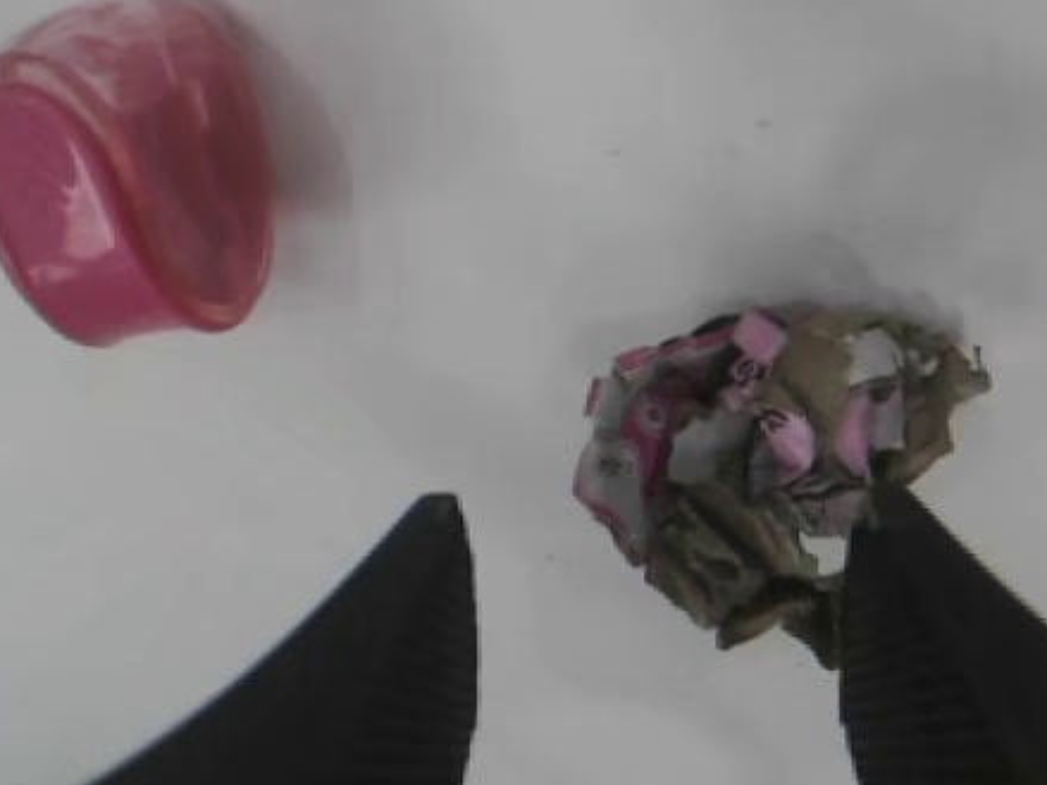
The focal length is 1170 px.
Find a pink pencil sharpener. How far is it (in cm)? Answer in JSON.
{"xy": [118, 192], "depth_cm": 12.6}
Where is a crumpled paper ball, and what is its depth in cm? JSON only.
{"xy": [766, 444], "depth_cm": 15.1}
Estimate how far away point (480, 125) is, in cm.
15.6
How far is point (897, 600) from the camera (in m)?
0.097
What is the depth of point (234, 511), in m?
0.178
